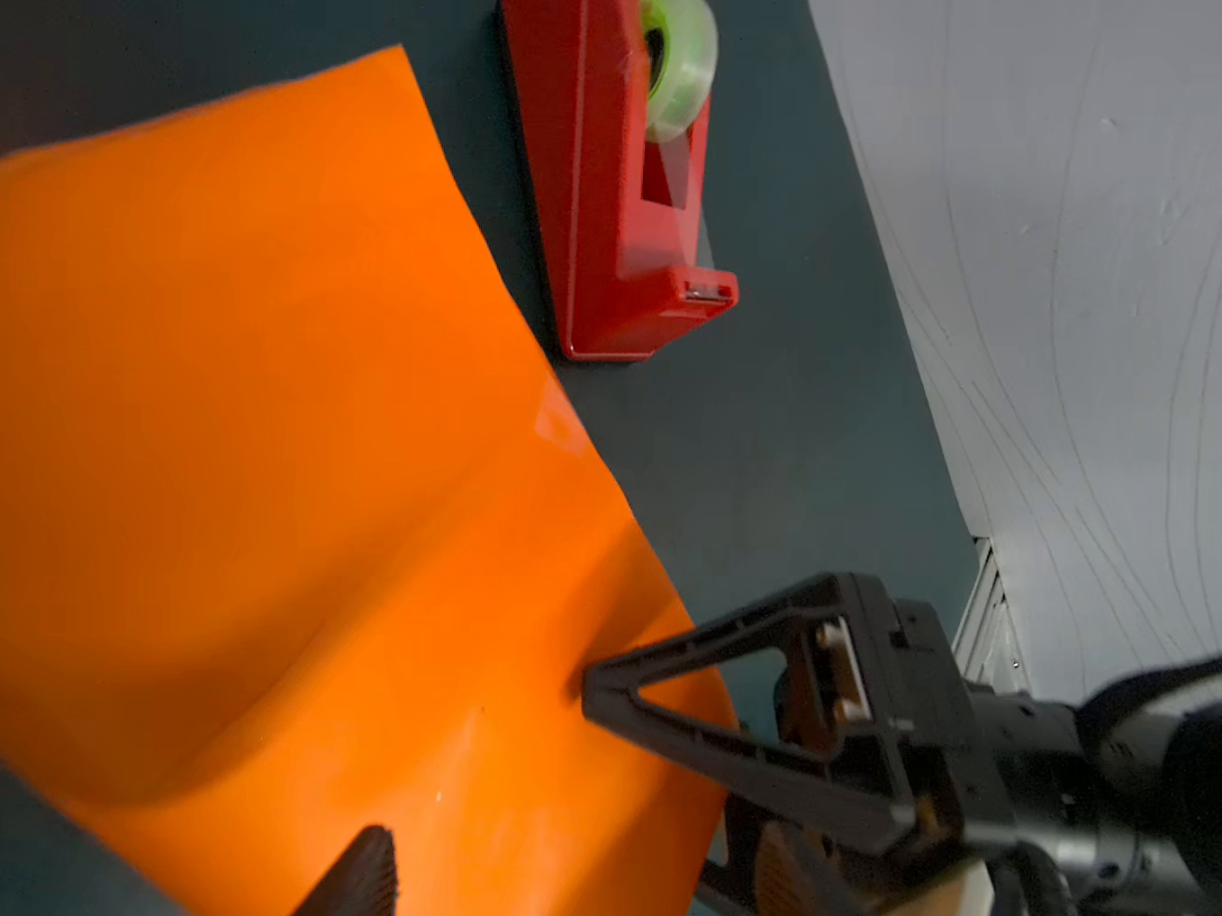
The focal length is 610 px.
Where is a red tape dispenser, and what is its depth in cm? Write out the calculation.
Position in the image: (612, 122)
Edges: (532, 183), (703, 169)
Size in pixels = sqrt((703 - 532)^2 + (183 - 169)^2) = 172 px
True size ≈ 7.1 cm
Depth = focal length * true size / size in pixels = 610 * 7.1 / 172 = 25.2 cm
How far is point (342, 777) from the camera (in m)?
0.122
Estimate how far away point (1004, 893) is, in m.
0.153
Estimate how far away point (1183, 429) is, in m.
0.541
